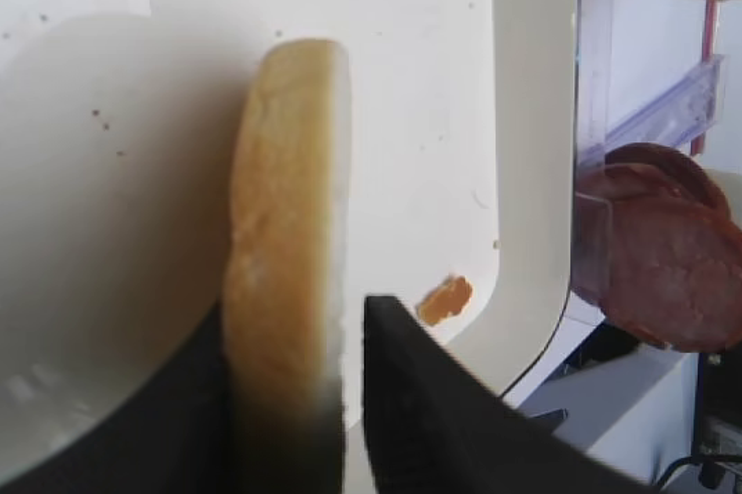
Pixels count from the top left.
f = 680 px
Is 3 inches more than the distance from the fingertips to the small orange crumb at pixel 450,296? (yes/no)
no
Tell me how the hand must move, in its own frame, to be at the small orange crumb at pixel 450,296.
right 2.0 inches / down 2.0 inches / forward 4.1 inches
